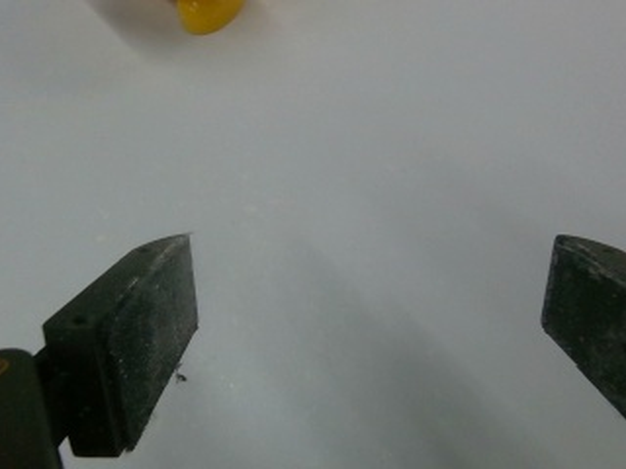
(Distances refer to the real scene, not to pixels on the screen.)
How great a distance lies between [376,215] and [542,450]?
3.75 inches

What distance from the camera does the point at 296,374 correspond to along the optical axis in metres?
0.14

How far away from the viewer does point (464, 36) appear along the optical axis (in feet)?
0.73

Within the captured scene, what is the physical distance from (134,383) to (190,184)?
0.12 metres

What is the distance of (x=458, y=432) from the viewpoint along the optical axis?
4.93 inches

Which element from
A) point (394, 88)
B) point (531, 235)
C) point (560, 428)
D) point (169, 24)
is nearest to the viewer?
point (560, 428)

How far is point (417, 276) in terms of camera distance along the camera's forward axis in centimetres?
15.3

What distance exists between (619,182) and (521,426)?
0.11m

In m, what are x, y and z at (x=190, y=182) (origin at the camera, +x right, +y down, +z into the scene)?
(-0.052, -0.022, 0.187)

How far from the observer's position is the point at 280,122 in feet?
0.66

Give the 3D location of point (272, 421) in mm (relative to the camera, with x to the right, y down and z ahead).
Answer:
(-12, 58, 132)

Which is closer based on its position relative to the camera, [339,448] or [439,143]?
[339,448]

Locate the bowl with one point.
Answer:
[206,12]

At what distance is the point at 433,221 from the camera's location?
16.4cm

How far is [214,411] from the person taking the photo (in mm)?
136

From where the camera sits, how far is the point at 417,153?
18.3cm

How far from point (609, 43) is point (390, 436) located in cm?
22.2

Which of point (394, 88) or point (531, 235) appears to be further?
point (394, 88)
